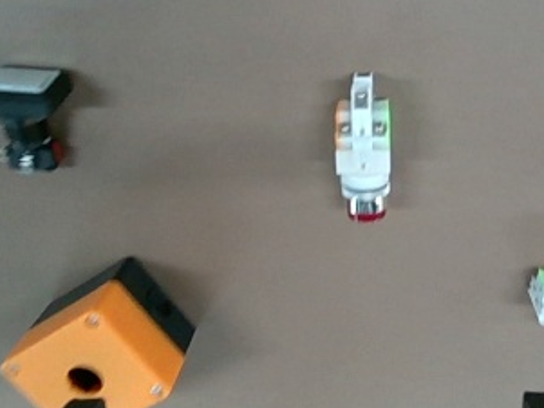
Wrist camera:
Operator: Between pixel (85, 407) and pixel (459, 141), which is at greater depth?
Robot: pixel (459, 141)
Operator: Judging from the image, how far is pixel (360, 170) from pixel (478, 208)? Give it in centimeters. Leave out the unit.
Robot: 9.0
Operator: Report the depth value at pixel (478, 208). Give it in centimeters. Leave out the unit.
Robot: 42.7
